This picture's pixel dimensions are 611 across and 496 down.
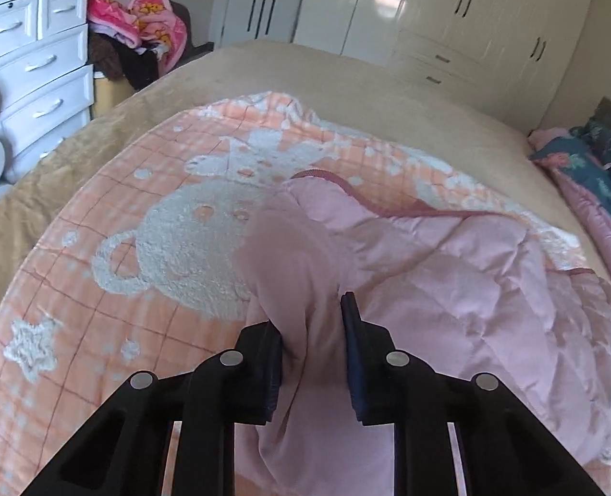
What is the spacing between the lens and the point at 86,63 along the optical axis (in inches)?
32.51

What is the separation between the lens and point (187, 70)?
0.665m

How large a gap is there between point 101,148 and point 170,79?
35.2 centimetres

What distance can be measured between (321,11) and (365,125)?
1.936m

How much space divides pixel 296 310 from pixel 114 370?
19.3 cm

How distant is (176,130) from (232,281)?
30.4 centimetres

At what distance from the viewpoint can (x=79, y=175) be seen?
0.318m

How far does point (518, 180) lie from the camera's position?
0.735 metres

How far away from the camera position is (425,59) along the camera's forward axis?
192.3 cm

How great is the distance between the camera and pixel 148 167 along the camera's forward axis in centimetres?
35.5

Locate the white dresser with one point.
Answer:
(40,70)

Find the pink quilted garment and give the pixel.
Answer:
(458, 272)

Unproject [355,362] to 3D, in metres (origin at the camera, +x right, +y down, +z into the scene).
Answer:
(0.014, 0.034, 0.081)

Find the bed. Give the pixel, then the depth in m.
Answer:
(385, 84), 1.016 m

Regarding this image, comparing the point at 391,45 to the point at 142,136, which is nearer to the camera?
the point at 142,136

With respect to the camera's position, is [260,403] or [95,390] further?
[95,390]

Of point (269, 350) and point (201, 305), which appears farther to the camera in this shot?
point (201, 305)

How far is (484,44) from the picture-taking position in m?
1.680

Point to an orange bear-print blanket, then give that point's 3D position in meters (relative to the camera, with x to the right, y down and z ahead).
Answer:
[121,262], at (-0.185, 0.017, 0.258)

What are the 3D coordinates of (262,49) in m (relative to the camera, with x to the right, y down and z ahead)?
(-0.182, -0.806, 1.003)

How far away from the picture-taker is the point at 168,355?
0.217 meters
